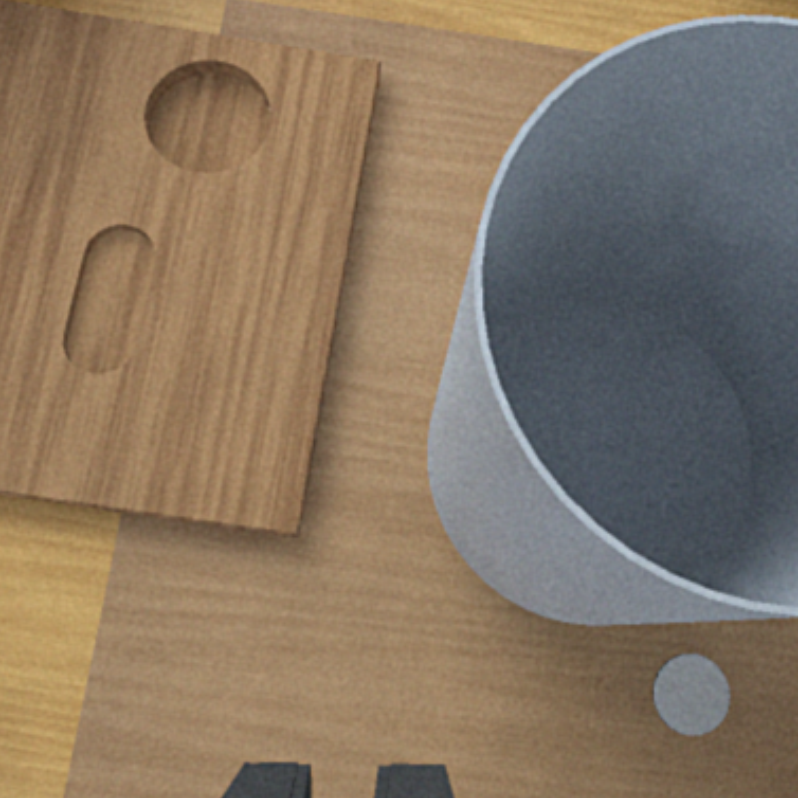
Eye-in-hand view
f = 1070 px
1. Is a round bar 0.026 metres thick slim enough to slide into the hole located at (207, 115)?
Yes
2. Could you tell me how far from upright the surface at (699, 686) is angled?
90°
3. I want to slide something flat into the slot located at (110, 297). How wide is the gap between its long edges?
0.020 metres
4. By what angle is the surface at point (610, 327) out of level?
0°
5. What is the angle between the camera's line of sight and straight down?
13°
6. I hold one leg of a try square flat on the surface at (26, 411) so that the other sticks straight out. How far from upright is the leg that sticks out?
0°
